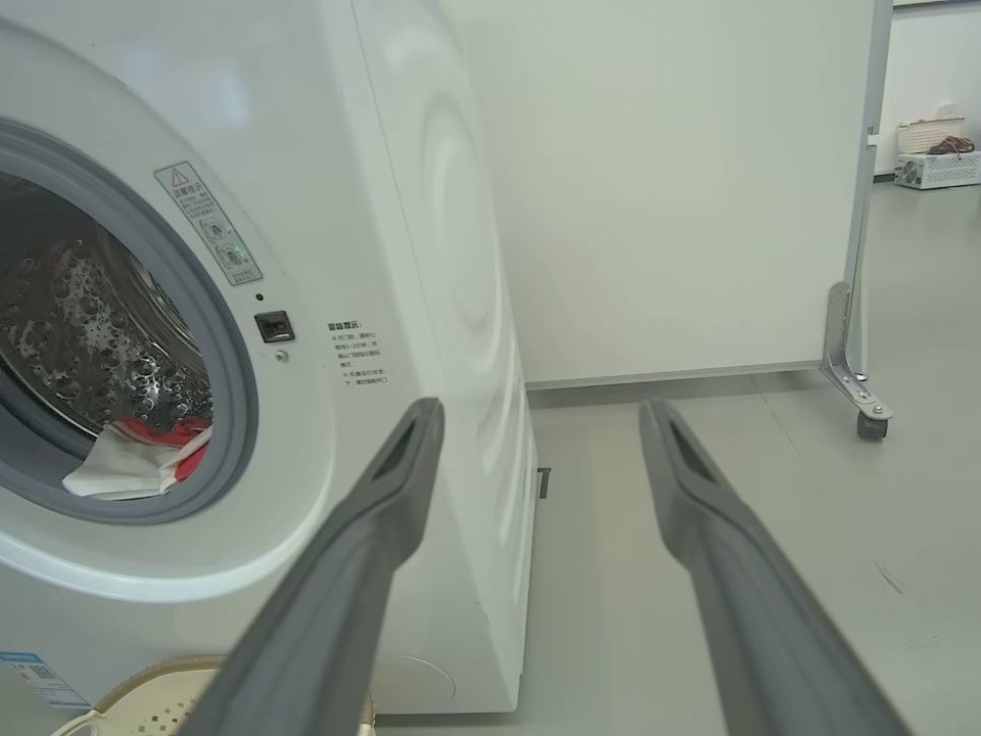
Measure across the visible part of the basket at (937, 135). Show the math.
Actual size ≈ 37.5 cm
Endpoints: (897, 139), (960, 133)
Apparent size = √((960 - 897)² + (139 - 133)²) = 63 px
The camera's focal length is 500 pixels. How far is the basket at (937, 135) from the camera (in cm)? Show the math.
Depth = focal length × actual size / apparent size = 500 × 37.5 / 63 = 297.6 cm
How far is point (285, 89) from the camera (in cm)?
25.3
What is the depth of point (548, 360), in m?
0.993
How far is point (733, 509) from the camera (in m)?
0.080
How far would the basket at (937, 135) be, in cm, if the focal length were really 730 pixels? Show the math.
Depth = focal length × actual size / apparent size = 730 × 37.5 / 63 = 434.5 cm
